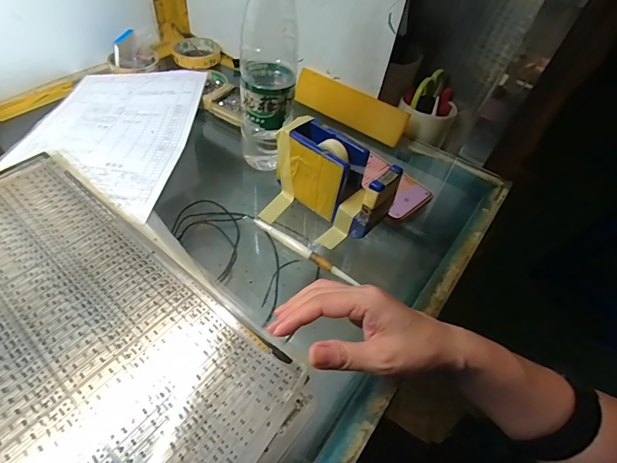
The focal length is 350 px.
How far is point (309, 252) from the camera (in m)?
0.37
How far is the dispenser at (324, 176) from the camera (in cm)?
39.9
